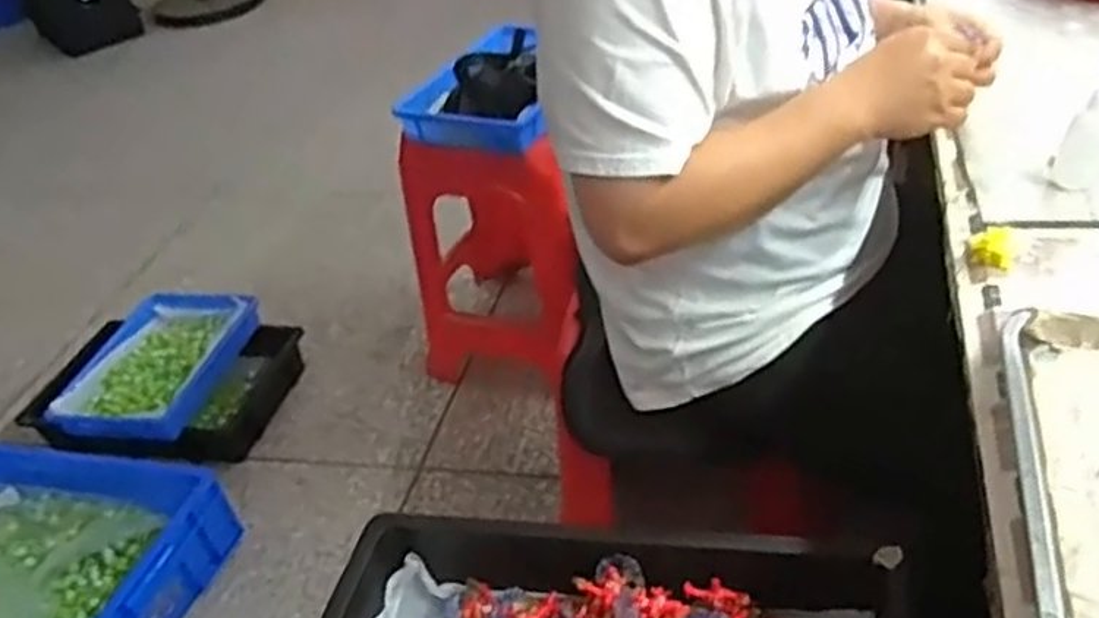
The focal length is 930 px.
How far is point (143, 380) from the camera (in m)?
1.718
